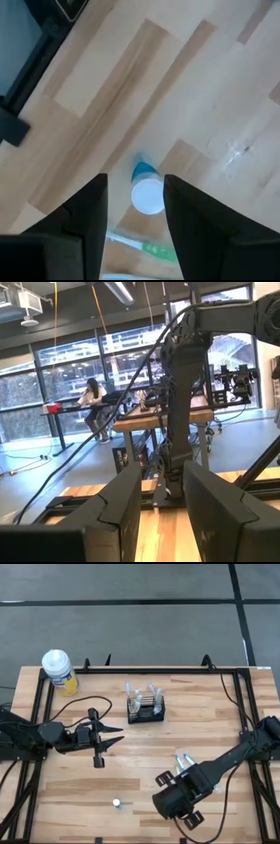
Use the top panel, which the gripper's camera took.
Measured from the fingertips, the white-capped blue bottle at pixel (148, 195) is 4.5 centimeters away.
